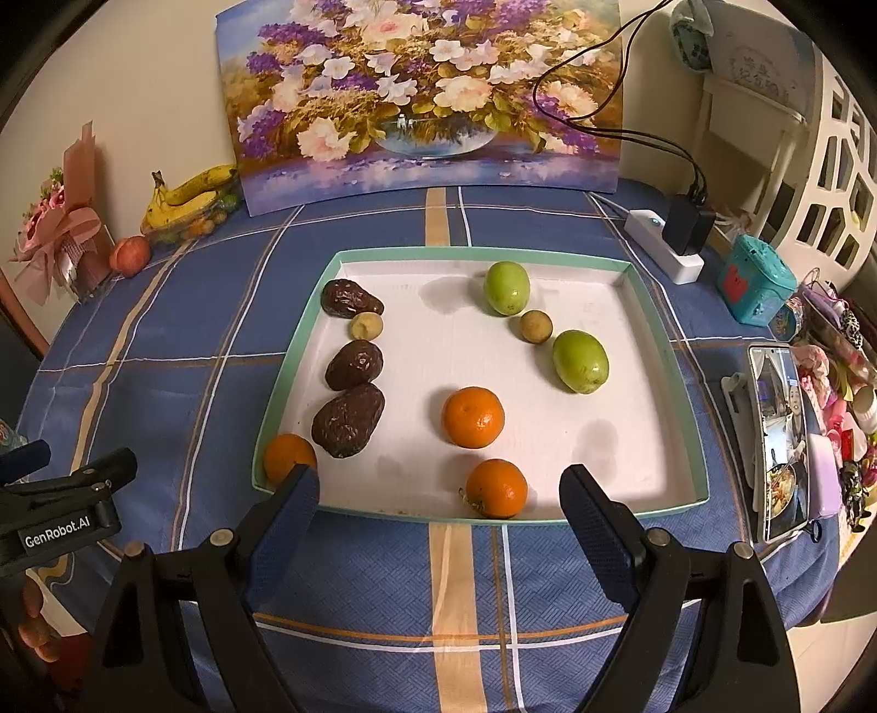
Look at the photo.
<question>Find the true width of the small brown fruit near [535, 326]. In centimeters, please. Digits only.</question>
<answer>2.8</answer>
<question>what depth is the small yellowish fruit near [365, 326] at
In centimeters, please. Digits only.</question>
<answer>25.6</answer>
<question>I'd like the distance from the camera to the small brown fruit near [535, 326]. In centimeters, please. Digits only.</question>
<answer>24.7</answer>
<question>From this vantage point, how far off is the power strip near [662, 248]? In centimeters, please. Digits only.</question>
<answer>30.9</answer>
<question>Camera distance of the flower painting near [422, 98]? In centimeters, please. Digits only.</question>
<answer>33.9</answer>
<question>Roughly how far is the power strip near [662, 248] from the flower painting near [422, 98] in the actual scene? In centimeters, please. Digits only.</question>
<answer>36.2</answer>
